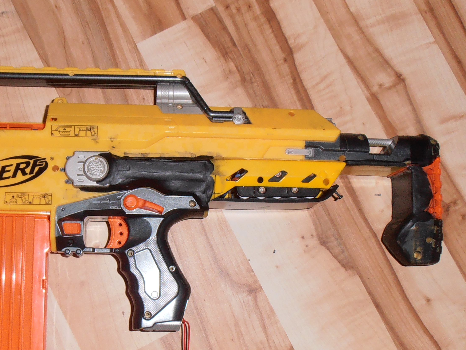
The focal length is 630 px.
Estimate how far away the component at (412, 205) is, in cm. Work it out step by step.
Endpoints: (412, 164), (412, 266)
Real size ≈ 10.1 cm
Apparent size = 266 - 164 = 102 px
Distance = focal length · real size / apparent size = 630 · 10.1 / 102 = 62.4 cm
